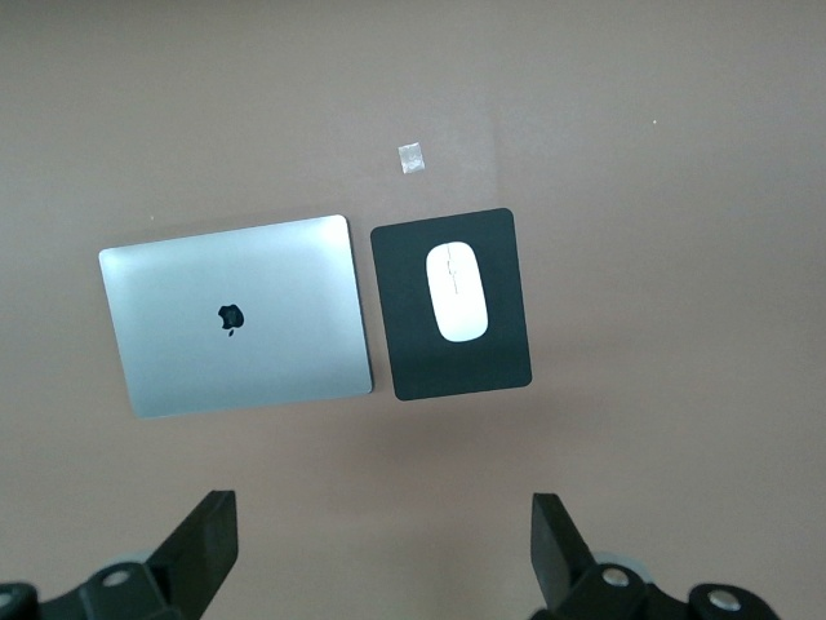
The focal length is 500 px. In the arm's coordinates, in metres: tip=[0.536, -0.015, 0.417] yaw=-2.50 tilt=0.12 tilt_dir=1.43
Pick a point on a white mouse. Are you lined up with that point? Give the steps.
White mouse: pixel (457, 296)
Going straight down, the gripper lands at: (439, 304)
Gap right in the image ≈ 0.021 m
Gap up in the image ≈ 0.009 m
Image right, in the arm's axes = (cos(yaw), sin(yaw)) = (cos(-2.50), sin(-2.50)) = (-0.801, -0.598)
Image up, in the arm's axes = (-sin(yaw), cos(yaw)) = (0.598, -0.801)
Move = gap right × image right + gap up × image up = 0.021 × (-0.801, -0.598) + 0.009 × (0.598, -0.801) = (-0.011, -0.020) m
Target = tip + move = (0.536, -0.015) + (-0.011, -0.020) = (0.525, -0.035) m
Distance to move = √((-0.011)² + (-0.020)²) = 0.023 m
Lined up (within 0.02 m)? 0.023 ≥ 0.02, so no
